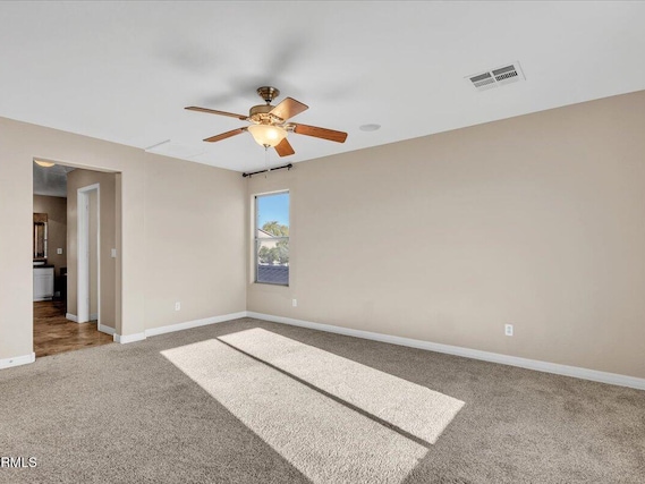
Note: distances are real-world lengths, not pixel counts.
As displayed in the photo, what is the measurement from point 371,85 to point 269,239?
12.3 feet

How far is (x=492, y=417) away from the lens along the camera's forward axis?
8.52ft

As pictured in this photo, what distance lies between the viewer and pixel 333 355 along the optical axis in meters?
4.10

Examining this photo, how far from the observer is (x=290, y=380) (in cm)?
333

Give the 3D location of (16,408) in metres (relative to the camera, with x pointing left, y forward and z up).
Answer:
(2.37, 2.72, -1.29)

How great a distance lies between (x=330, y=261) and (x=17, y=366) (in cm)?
383

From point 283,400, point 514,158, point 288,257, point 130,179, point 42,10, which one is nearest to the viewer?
point 42,10

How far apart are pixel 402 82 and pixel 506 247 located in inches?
81.4

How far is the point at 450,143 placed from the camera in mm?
4202

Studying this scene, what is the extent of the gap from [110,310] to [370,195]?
161 inches

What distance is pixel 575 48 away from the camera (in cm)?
249

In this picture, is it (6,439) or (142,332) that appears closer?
(6,439)

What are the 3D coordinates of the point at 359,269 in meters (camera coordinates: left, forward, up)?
(-0.52, 5.01, -0.38)

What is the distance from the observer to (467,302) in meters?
4.06

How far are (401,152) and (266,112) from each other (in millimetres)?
2327

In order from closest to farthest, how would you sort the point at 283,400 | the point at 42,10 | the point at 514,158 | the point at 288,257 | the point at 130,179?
the point at 42,10 < the point at 283,400 < the point at 514,158 < the point at 130,179 < the point at 288,257

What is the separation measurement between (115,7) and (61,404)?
2895 millimetres

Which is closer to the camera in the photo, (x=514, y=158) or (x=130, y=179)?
(x=514, y=158)

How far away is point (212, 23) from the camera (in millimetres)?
2174

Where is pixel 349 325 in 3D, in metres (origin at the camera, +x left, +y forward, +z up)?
(-0.39, 5.10, -1.20)

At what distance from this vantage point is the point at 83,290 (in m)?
5.81

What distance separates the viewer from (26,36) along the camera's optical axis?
2.29m
